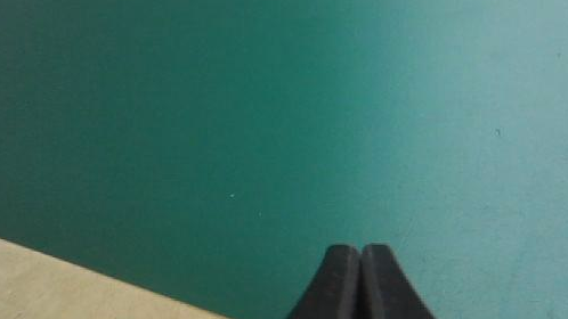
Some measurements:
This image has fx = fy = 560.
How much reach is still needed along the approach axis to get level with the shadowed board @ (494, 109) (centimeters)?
34.6 centimeters
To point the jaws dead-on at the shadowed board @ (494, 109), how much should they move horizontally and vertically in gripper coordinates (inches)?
4.6 inches to the right; 2.8 inches down
